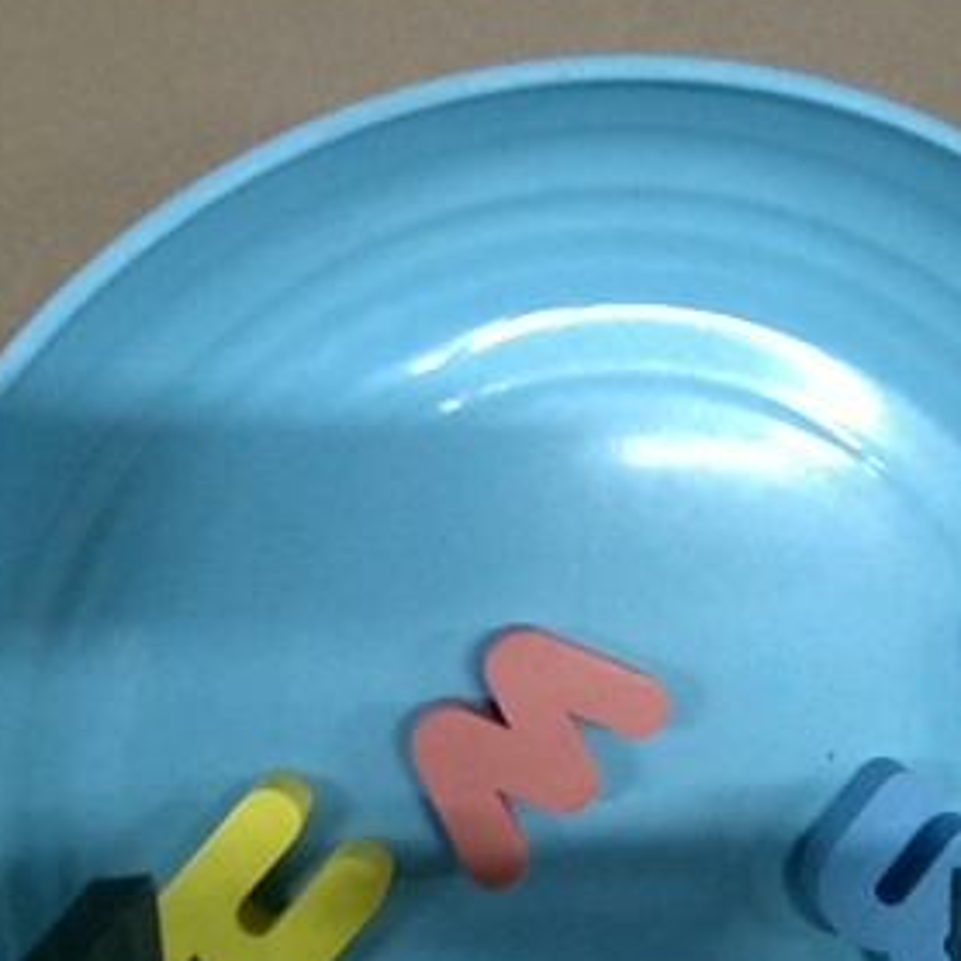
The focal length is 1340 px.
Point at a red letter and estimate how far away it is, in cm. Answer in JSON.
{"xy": [534, 744], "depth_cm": 17.8}
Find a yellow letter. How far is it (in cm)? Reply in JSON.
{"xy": [260, 959], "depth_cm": 17.5}
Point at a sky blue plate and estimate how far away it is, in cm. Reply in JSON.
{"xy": [575, 333], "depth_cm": 18.4}
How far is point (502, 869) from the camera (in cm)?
17.7
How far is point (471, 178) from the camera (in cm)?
17.3
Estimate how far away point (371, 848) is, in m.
0.180
